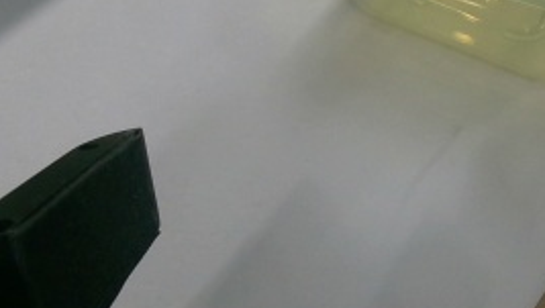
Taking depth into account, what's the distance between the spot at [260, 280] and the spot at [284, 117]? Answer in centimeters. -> That's roughly 5.3 centimeters.
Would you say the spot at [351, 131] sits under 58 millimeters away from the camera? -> no
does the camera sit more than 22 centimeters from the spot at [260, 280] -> no
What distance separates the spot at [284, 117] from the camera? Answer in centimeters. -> The depth is 14.8 centimeters.
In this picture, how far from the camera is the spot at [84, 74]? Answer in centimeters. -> Depth: 17.4 centimeters.
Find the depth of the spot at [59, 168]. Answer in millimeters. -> That's 82 millimeters.
